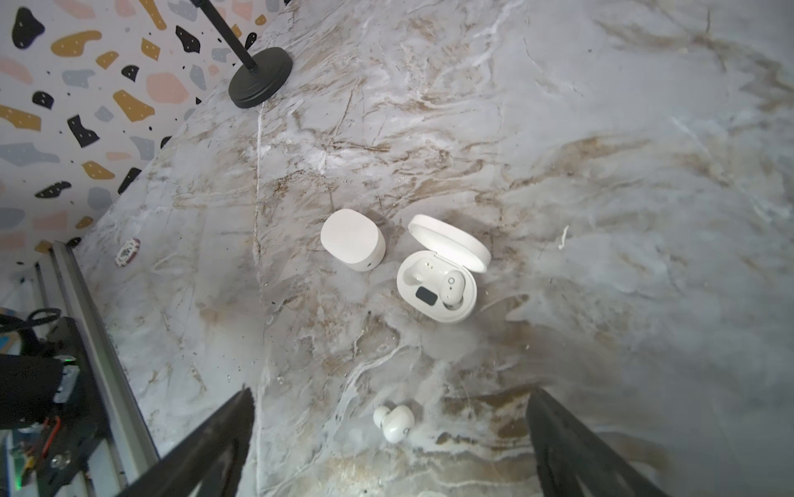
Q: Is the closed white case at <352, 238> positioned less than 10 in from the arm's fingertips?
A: Yep
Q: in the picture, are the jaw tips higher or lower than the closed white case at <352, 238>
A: Lower
